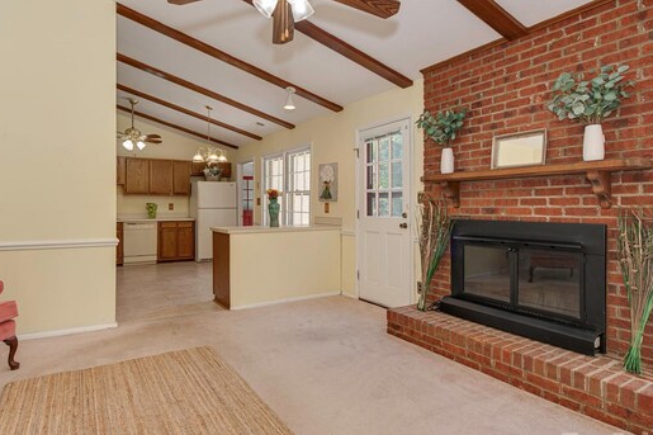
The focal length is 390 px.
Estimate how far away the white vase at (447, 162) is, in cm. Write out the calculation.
Edge pixels: (447, 147), (447, 174)
Physical size ≈ 24.3 cm
Size in pixels = 174 − 147 = 27 px
Distance = focal length × physical size / size in pixels = 390 × 24.3 / 27 = 351.0 cm
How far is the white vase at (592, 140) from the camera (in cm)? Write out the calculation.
Edge pixels: (594, 123), (594, 161)
Physical size ≈ 23.5 cm
Size in pixels = 161 − 123 = 38 px
Distance = focal length × physical size / size in pixels = 390 × 23.5 / 38 = 241.2 cm
